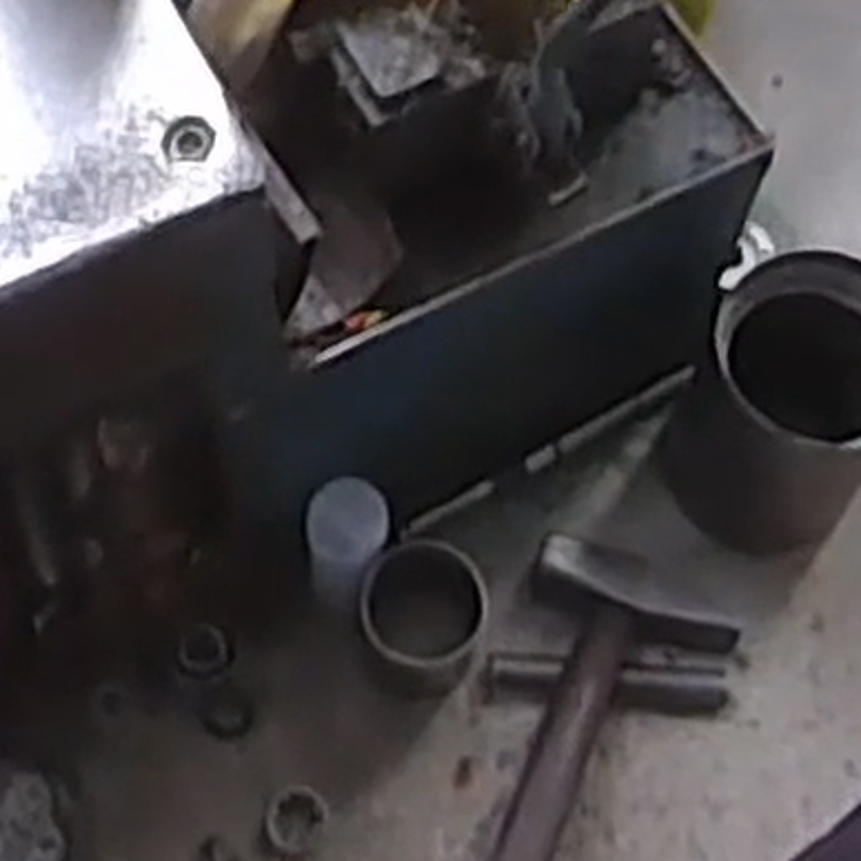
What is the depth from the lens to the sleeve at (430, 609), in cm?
94.9
